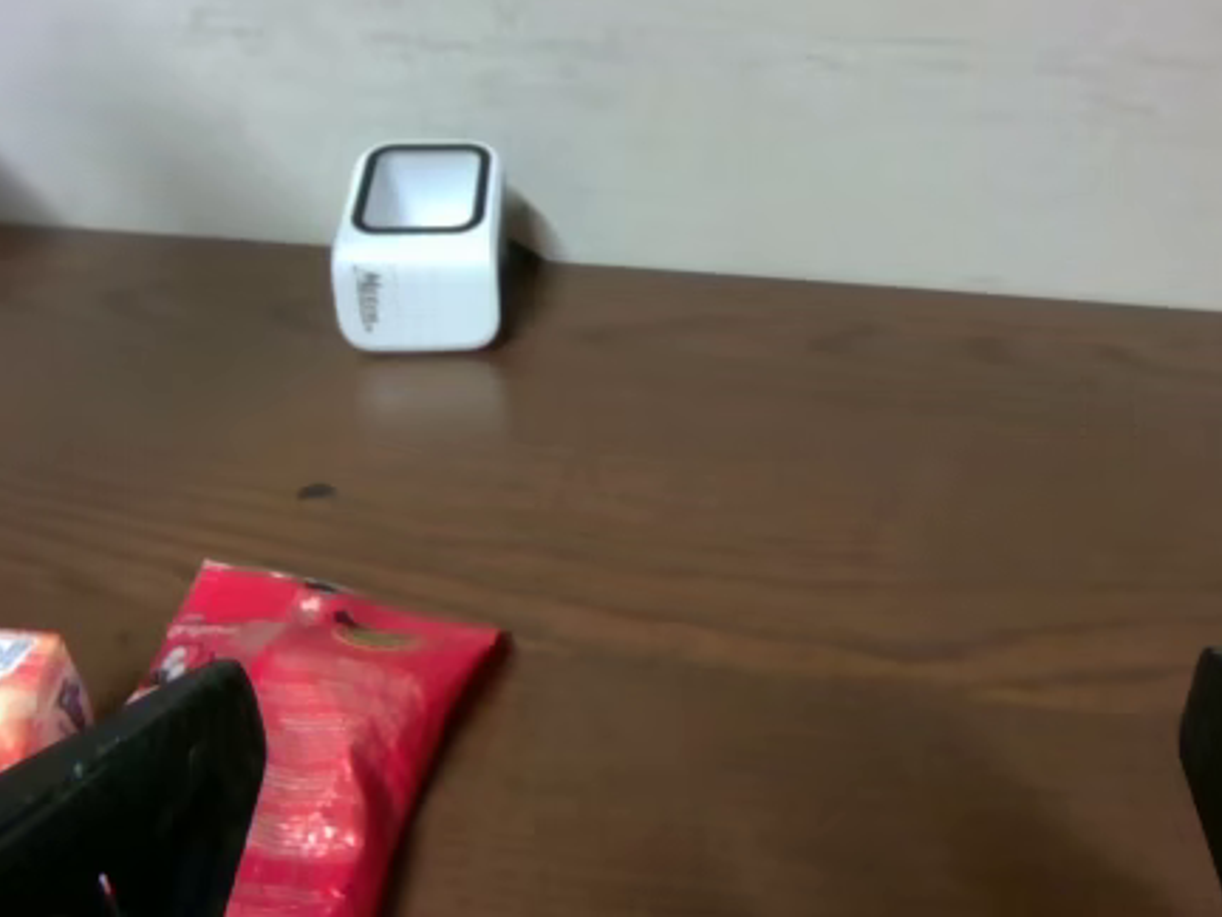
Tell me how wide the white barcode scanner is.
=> 3.4 in.
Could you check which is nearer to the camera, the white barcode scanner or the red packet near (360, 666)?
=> The red packet.
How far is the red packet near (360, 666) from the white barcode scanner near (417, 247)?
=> 10.5 in.
